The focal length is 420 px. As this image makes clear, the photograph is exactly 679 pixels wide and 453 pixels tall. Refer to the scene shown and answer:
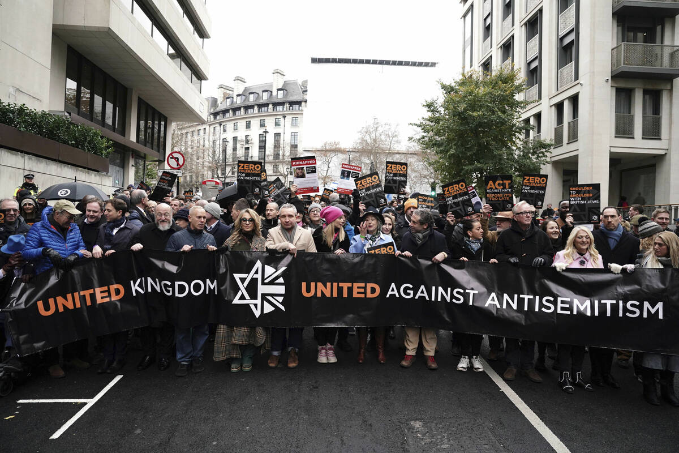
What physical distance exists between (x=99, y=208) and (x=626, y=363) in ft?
23.5

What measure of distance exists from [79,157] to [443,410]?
13801mm

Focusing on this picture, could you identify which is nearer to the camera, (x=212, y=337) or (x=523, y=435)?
(x=523, y=435)

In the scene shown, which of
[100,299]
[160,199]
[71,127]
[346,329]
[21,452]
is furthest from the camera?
[71,127]

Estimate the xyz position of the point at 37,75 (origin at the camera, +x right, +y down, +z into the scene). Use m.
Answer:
(-10.37, -5.18, 14.34)

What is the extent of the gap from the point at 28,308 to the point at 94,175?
37.3 ft

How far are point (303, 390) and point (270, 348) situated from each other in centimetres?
92

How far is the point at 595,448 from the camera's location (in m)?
3.46

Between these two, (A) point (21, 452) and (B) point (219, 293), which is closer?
(A) point (21, 452)

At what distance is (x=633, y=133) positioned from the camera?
21.2 meters

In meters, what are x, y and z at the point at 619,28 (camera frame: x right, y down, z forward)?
(14.29, -10.08, 21.27)

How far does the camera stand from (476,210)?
7500 millimetres

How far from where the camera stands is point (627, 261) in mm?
5609

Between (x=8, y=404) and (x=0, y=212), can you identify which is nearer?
(x=8, y=404)

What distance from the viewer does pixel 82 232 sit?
5.41 meters

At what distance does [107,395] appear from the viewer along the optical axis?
4.36m

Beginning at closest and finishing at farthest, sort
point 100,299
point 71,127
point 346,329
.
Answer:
point 100,299, point 346,329, point 71,127

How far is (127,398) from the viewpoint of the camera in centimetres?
430

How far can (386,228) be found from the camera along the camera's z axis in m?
6.62

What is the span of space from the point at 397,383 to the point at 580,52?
2368 cm

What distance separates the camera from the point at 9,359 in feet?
14.5

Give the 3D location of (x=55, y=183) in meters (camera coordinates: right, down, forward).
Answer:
(-8.32, -1.27, 12.20)

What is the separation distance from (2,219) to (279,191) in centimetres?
528
